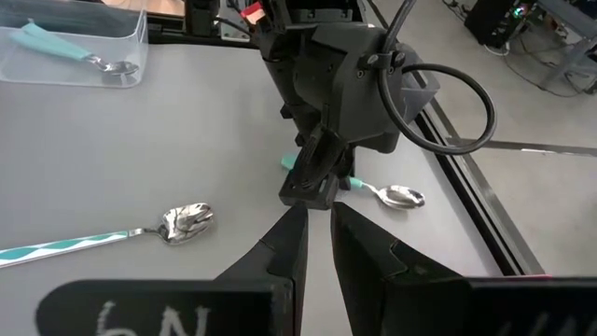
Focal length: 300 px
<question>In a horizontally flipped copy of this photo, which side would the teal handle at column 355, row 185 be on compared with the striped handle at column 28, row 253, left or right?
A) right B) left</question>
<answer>B</answer>
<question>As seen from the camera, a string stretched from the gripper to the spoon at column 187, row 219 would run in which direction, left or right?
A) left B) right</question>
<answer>A</answer>
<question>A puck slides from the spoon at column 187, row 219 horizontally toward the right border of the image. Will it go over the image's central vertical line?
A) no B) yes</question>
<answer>B</answer>
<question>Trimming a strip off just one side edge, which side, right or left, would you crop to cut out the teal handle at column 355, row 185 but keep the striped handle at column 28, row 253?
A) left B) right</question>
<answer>B</answer>
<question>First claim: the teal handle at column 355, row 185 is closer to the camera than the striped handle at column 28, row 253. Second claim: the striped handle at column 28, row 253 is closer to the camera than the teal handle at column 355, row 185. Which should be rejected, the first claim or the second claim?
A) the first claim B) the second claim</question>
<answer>A</answer>
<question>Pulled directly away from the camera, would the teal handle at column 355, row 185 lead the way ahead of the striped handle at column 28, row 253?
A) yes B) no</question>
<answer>A</answer>
